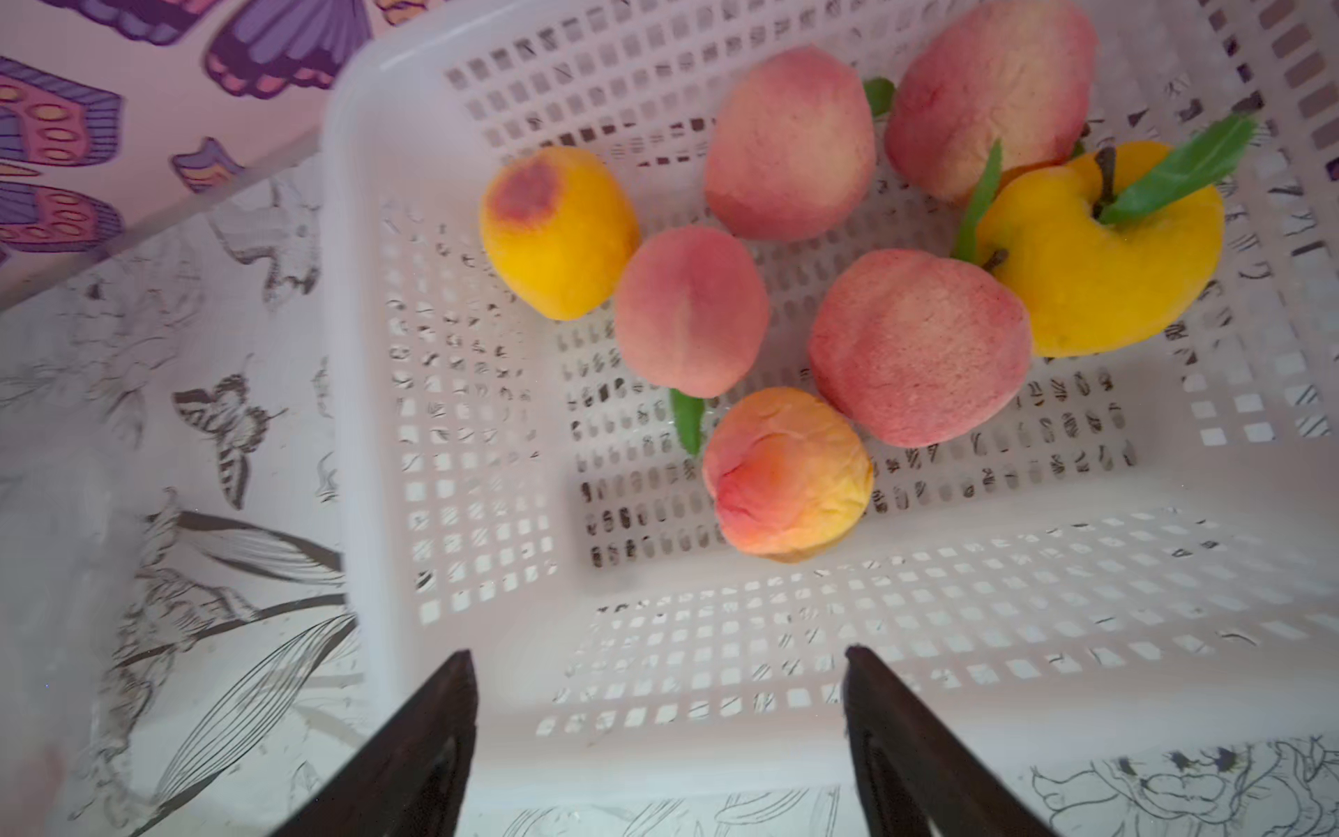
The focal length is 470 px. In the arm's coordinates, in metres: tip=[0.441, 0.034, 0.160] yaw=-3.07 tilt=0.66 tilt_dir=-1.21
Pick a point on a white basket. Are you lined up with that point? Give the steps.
White basket: pixel (723, 726)
Going straight down, the gripper lands at: (722, 569)
Error right in the picture ≈ 0.007 m
Error up in the picture ≈ -0.029 m
Picture right, in the arm's axes = (cos(yaw), sin(yaw)) = (cos(-3.07), sin(-3.07)) = (-0.997, -0.072)
Picture up, in the arm's axes = (-sin(yaw), cos(yaw)) = (0.072, -0.997)
Move = error right * picture right + error up * picture up = 0.007 * (-0.997, -0.072) + (-0.029) * (0.072, -0.997) = (-0.009, 0.028) m
Target = tip + move = (0.441, 0.034) + (-0.009, 0.028) = (0.432, 0.062) m
Length of the move = sqrt((-0.009)^2 + 0.028^2) = 0.029 m
Lined up (within 0.02 m)? 0.029 >= 0.02, so no
